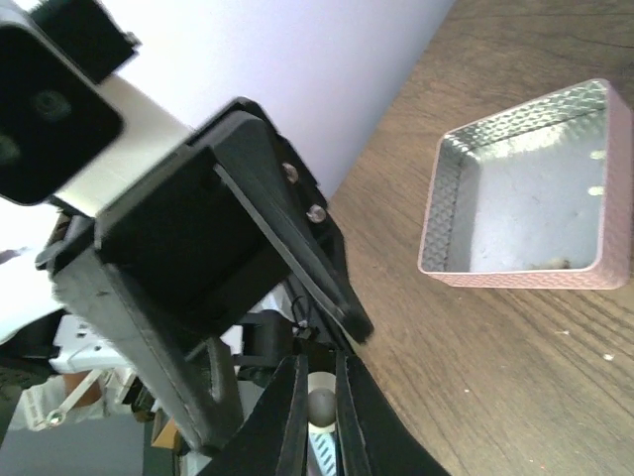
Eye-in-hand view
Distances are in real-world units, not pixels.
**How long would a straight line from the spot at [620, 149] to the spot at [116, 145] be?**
14.4 inches.

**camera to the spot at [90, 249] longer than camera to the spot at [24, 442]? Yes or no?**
No.

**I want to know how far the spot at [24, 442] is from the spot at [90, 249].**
61.5 inches.

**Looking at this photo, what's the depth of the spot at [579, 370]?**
12.0 inches.

